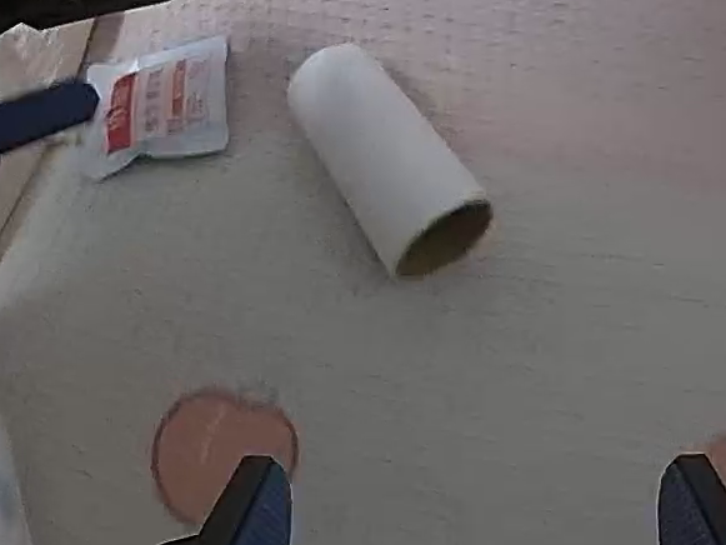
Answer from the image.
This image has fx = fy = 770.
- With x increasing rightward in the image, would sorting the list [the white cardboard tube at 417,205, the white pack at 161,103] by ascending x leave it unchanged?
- no
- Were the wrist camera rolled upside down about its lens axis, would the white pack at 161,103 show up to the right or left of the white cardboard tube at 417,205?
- right
